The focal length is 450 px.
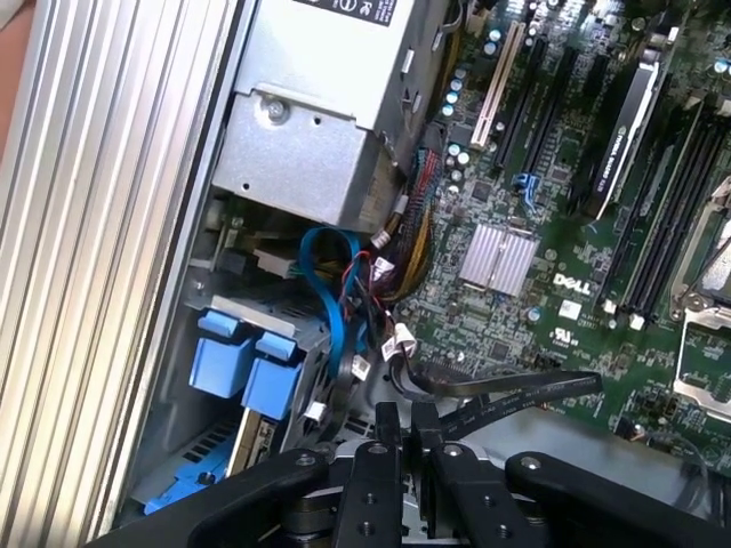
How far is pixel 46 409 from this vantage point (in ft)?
1.378

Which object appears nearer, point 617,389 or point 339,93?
point 339,93

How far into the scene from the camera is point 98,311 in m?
0.405

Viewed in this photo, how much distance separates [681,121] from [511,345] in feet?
0.597

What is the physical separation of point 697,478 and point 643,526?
0.315m

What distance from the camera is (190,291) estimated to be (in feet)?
0.742

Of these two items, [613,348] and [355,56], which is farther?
[613,348]

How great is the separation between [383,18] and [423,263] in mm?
128

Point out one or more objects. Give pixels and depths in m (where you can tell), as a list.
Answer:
- disk (270, 386): 0.216 m
- black flat wire (527, 391)

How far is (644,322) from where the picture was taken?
298 mm

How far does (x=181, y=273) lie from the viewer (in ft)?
0.690

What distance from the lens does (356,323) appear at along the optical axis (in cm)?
26.7

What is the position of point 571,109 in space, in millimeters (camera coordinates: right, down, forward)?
(141, -116, 307)

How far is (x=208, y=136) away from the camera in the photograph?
0.198m

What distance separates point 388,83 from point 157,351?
16.0 centimetres

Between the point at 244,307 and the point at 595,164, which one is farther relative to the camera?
the point at 595,164

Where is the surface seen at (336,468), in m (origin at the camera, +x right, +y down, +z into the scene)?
(-0.008, 0.049, 0.116)

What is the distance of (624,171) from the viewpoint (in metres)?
0.239
